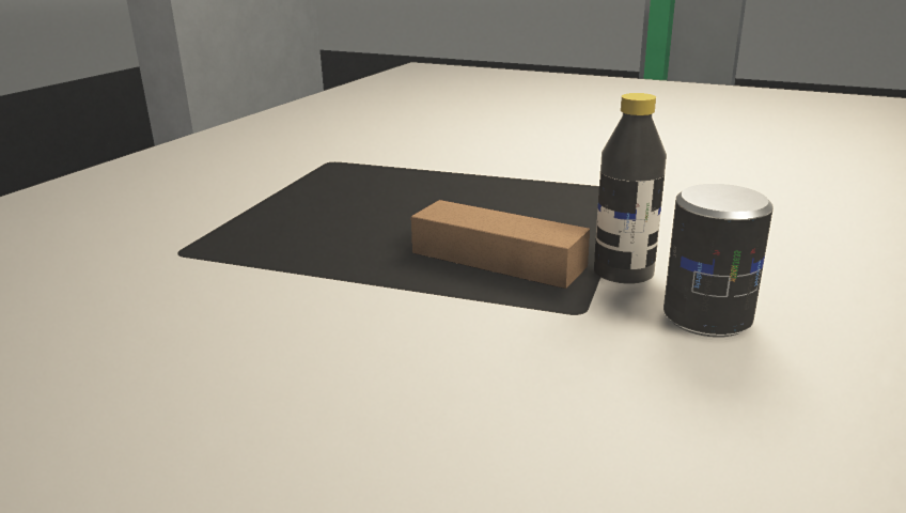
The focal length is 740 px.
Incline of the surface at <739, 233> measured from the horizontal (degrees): 90°
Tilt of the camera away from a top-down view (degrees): 65°
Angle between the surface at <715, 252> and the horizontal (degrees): 90°
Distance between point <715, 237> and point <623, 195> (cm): 11cm
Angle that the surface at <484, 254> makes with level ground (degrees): 90°
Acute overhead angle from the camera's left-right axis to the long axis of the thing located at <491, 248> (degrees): 31°
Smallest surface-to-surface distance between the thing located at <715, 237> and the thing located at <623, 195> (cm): 4cm
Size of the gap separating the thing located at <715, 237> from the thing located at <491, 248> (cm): 9cm
